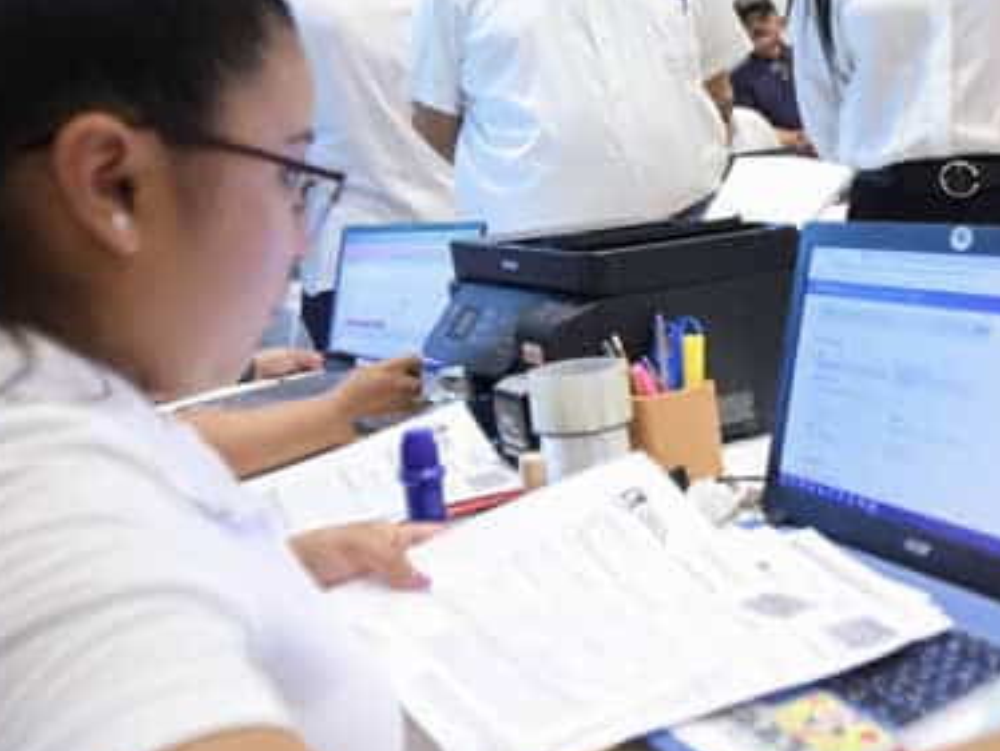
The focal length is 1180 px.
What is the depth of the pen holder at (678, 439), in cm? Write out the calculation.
Edges: (685, 388), (685, 485)
Real size across the line of sight ≈ 9.9 cm
Size in pixels = 485 - 388 = 97 px
Depth = focal length · real size / size in pixels = 1180 · 9.9 / 97 = 120.4 cm
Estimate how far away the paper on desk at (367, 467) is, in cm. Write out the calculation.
Edges: (282, 528), (492, 443)
Real size across the line of sight ≈ 25.4 cm
Size in pixels = √((492 - 282)² + (528 - 443)²) = 227 px
Depth = focal length · real size / size in pixels = 1180 · 25.4 / 227 = 132.0 cm
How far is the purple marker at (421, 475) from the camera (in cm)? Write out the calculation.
Edges: (417, 426), (427, 524)
Real size across the line of sight ≈ 9.3 cm
Size in pixels = √((427 - 417)² + (524 - 426)²) = 99 px
Depth = focal length · real size / size in pixels = 1180 · 9.3 / 99 = 110.8 cm
